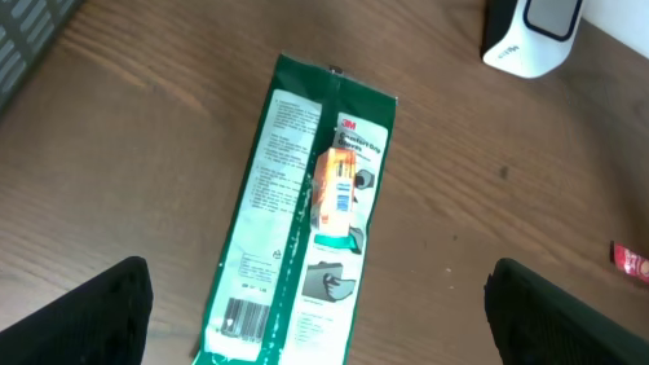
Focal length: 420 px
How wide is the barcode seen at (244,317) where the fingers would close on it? 1.4 inches
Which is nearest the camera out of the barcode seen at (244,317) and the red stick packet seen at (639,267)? the barcode
